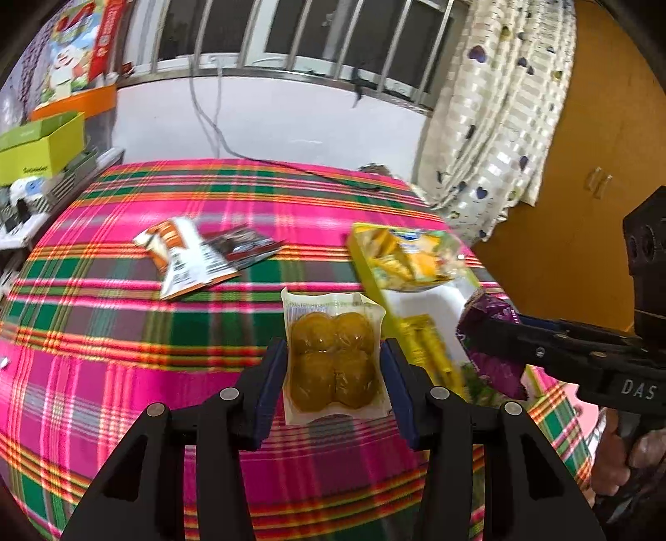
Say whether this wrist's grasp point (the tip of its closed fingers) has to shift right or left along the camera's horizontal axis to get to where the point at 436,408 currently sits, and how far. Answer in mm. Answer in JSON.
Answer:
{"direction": "right", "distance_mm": 34}

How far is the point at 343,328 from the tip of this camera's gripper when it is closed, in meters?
0.01

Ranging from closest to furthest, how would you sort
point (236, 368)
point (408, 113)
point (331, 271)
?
point (236, 368), point (331, 271), point (408, 113)

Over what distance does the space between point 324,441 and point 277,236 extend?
24.7cm

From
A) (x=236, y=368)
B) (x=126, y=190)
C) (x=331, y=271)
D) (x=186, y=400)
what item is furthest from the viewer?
(x=126, y=190)

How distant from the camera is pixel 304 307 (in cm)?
13.6

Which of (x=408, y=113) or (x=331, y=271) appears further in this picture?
(x=408, y=113)

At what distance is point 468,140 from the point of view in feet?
2.18

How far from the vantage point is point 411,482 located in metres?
0.14

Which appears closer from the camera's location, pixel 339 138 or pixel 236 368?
pixel 236 368

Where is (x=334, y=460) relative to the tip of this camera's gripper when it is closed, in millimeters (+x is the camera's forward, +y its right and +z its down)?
(20, 3, 95)

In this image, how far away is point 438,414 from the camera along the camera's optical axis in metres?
0.07

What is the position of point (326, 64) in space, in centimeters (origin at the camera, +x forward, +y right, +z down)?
(57.4, -1.3, -65.5)

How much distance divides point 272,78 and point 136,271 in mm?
647

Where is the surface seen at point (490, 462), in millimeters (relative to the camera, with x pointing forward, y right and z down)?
(53, 50, 57)

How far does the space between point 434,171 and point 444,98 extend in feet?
0.83

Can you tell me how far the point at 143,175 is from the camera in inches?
14.92

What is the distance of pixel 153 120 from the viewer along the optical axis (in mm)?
513

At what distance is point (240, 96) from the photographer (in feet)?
1.83

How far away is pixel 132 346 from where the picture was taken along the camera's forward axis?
0.545 feet

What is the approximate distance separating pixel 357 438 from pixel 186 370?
14.3 cm

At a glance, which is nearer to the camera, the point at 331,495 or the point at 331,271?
the point at 331,495

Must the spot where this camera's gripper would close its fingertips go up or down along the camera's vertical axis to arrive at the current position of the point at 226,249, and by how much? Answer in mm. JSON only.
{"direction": "up", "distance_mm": 66}

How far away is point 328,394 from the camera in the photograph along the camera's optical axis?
110 millimetres

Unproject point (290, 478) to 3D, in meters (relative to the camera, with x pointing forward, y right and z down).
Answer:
(0.134, -0.028, 0.135)

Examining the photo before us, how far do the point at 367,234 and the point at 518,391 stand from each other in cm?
25.0

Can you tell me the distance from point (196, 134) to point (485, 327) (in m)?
0.82
